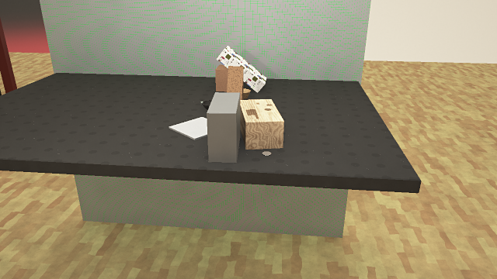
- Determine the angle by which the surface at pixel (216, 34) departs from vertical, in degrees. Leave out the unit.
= 0
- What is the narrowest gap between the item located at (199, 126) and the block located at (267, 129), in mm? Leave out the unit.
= 28
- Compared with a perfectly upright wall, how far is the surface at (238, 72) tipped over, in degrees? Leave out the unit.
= 41
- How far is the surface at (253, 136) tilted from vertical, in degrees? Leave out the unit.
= 0
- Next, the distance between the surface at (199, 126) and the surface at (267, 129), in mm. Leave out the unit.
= 208
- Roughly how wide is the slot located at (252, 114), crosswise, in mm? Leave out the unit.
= 23
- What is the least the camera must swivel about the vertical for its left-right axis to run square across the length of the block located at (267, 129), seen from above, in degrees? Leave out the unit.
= 7
